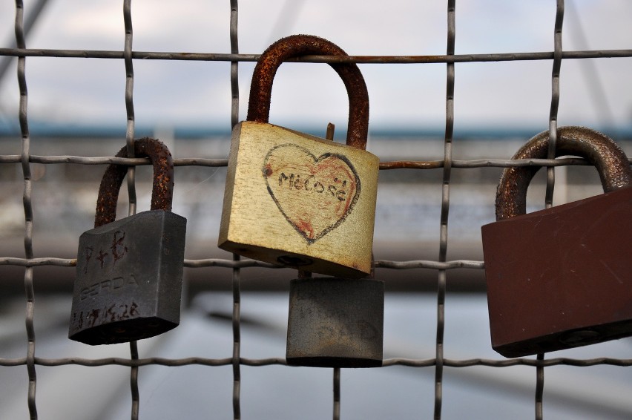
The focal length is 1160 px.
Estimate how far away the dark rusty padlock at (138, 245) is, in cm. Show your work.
Opposite edges: (146, 137), (121, 343)
Physical size ≈ 6.7 cm
Apparent size = √((146 - 121)² + (343 - 137)²) = 208 px
Depth = focal length × physical size / apparent size = 1160 × 6.7 / 208 = 37.4 cm
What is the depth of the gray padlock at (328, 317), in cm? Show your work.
Opposite edges: (287, 324), (383, 323)
Physical size ≈ 3.3 cm
Apparent size = √((383 - 287)² + (324 - 323)²) = 96 px
Depth = focal length × physical size / apparent size = 1160 × 3.3 / 96 = 39.9 cm
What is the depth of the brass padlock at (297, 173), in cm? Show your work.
Opposite edges: (322, 37), (292, 268)
Physical size ≈ 7.5 cm
Apparent size = √((322 - 292)² + (268 - 37)²) = 233 px
Depth = focal length × physical size / apparent size = 1160 × 7.5 / 233 = 37.3 cm
